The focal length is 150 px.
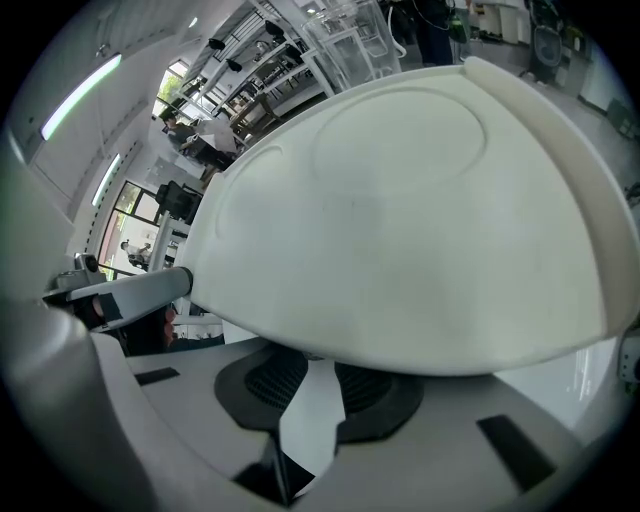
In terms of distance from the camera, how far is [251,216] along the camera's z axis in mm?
95

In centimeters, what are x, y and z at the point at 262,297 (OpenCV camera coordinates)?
(-3.0, 2.1, 7.1)

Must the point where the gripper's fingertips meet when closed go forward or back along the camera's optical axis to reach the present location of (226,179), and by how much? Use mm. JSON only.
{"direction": "forward", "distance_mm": 25}

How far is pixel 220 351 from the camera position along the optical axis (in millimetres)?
56

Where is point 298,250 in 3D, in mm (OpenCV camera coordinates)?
(-11, -2, 67)

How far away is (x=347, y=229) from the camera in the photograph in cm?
6.1

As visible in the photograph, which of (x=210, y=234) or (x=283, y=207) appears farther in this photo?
(x=210, y=234)

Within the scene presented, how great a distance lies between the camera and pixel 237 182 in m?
0.119

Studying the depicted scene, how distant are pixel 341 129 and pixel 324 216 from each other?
0.065m

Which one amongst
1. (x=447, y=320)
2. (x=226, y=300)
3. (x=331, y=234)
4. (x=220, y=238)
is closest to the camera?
(x=447, y=320)

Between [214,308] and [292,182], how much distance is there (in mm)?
101

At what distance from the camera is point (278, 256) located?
72mm

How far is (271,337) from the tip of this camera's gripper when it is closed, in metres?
0.050

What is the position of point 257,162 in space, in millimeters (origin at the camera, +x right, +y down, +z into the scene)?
(-56, -80, 113)

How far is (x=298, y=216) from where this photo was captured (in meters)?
0.074

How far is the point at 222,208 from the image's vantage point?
118 millimetres

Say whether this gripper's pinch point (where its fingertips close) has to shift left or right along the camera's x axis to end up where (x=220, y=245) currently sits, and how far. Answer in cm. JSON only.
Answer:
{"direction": "left", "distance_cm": 7.2}

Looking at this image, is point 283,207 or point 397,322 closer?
point 397,322

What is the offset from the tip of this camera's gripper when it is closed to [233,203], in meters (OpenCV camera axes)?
(-0.067, -0.096, 0.005)

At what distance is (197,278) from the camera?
0.109m

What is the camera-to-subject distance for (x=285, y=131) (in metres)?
0.107

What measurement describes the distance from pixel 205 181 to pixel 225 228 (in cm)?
494.4

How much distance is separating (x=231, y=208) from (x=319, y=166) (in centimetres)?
8.1

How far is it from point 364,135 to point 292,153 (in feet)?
0.171

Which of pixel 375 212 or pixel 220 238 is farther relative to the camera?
pixel 220 238

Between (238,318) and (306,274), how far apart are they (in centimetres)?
5.0

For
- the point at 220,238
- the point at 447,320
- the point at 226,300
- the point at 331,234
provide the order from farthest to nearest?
the point at 220,238
the point at 226,300
the point at 331,234
the point at 447,320
